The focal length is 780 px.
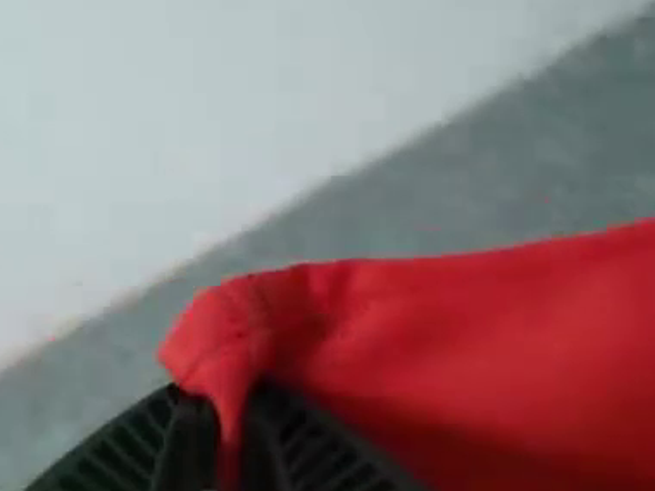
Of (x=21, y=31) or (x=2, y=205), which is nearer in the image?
(x=21, y=31)

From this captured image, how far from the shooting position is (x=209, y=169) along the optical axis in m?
0.534

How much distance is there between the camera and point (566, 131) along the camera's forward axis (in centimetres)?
47.7

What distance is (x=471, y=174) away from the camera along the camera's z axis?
19.49 inches

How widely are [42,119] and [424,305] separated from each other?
407 millimetres

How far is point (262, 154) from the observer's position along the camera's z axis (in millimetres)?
531

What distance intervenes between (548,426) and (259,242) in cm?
43.2

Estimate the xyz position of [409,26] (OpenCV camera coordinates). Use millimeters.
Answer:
(49, -133, 481)

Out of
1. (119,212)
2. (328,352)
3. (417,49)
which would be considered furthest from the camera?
(119,212)

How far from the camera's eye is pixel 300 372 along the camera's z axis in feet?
0.456

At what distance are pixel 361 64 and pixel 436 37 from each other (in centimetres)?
4.9

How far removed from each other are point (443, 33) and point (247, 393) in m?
0.403

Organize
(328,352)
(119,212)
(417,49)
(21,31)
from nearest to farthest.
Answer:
(328,352) → (21,31) → (417,49) → (119,212)

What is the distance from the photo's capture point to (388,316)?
14.3 centimetres

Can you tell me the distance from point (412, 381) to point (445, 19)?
378 millimetres

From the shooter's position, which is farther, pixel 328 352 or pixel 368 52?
pixel 368 52

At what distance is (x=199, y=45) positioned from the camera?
46.8cm

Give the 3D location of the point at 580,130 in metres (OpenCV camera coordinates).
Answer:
(0.148, -0.068, 0.472)

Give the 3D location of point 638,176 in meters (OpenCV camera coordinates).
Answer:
(0.166, -0.037, 0.430)

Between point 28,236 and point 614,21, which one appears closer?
point 614,21

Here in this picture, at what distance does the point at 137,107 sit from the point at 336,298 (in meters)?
0.381

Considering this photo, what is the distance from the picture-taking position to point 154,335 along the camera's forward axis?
1.843ft

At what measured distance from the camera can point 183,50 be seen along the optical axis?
46.9 centimetres
